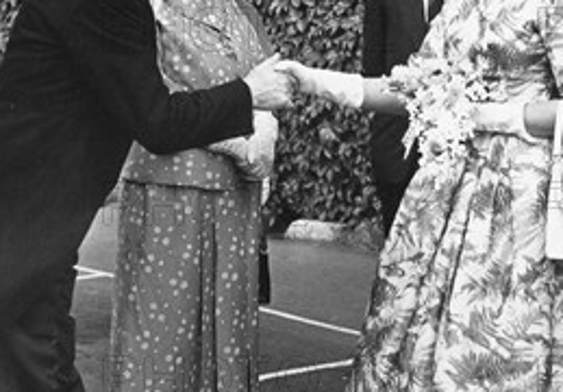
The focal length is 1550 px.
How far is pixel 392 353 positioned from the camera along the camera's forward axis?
4.49 m

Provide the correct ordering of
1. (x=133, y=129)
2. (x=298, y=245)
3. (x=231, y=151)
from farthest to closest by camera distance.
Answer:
(x=298, y=245) → (x=231, y=151) → (x=133, y=129)

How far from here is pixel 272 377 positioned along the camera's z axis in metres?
6.90

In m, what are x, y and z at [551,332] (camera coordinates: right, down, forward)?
(0.75, 0.38, 4.32)

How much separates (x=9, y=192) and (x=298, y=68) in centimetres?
88

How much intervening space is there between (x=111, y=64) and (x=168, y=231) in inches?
40.9

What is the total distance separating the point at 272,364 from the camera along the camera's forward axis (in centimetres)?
715

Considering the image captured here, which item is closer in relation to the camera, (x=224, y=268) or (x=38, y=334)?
(x=38, y=334)

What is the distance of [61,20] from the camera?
4049 mm

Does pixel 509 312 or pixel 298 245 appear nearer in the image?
pixel 509 312

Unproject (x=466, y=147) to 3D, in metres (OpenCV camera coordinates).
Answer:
(0.53, -0.14, 4.43)

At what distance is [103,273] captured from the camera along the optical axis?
9.17 m

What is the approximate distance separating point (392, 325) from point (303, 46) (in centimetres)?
625

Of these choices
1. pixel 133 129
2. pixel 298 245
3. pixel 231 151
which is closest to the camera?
pixel 133 129

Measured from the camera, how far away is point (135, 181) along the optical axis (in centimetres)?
500

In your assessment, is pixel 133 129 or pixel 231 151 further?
pixel 231 151

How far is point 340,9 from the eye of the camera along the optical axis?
10.3 m

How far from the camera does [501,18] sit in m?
4.37

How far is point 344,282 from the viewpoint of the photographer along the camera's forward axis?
29.7ft

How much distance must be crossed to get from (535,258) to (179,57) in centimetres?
136

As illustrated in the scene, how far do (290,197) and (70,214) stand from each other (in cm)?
662

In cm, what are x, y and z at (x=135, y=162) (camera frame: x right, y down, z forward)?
(-47, -11, 500)

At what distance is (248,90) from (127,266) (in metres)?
1.04
